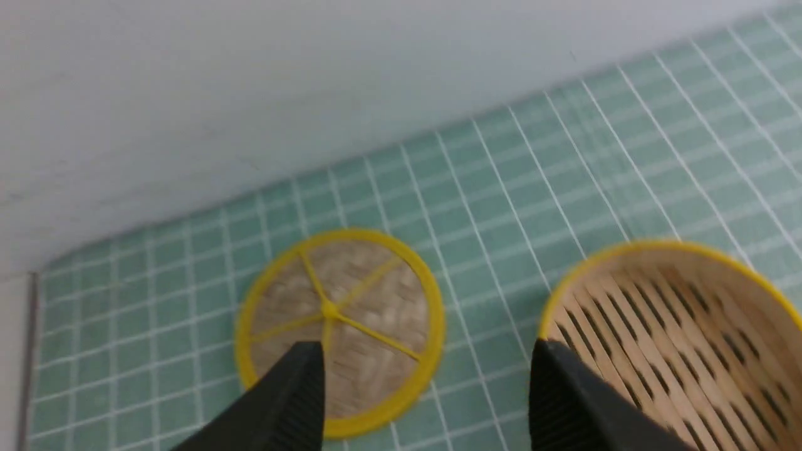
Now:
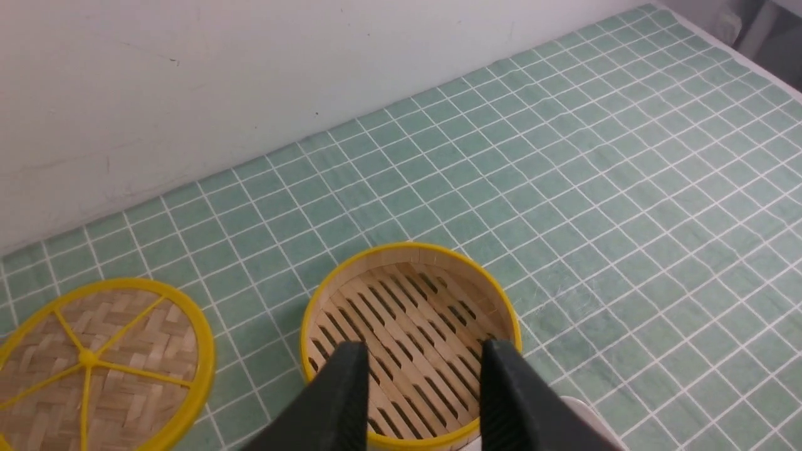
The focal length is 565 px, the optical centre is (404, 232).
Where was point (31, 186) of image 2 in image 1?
[290, 129]
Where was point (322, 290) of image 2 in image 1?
[567, 282]
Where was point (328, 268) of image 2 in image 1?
[570, 254]
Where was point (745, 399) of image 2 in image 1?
out of view
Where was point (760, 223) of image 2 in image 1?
out of view
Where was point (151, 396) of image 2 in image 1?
[381, 360]
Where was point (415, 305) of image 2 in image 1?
[678, 324]
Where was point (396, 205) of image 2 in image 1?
[663, 188]
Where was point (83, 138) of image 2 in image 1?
[342, 86]
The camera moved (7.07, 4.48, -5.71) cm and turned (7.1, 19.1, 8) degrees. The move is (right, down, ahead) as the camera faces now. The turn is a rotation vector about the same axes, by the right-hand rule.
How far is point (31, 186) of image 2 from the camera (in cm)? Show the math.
Same point in image 1: (290, 129)
Lens distortion: small
With the camera's turn undone = (290, 129) rotated by (-7.1, -19.1, -8) degrees = (64, 224)
Disparity in y = 224 - 186 = 38 px
Pixels from centre = 224 - 232 = -8 px
Depth = (focal length * move down - pixels from centre * move ahead) / disparity = (565 * 4.48 - (-8) * (-5.71)) / 38 = (2531.2 - 45.68) / 38 = 2485.52 / 38 = 65.4 cm
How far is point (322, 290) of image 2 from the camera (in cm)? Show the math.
Same point in image 1: (567, 282)
Lens distortion: small
With the camera's turn undone = (567, 282) rotated by (-7.1, -19.1, -8) degrees = (386, 341)
Disparity in x = 386 - 322 = 64 px
Pixels from centre = 386 - 404 = -18 px
Depth = (focal length * move right - pixels from centre * move ahead) / disparity = (565 * 7.07 - (-18) * (-5.71)) / 64 = (3994.55 - 102.78) / 64 = 3891.77 / 64 = 60.8 cm
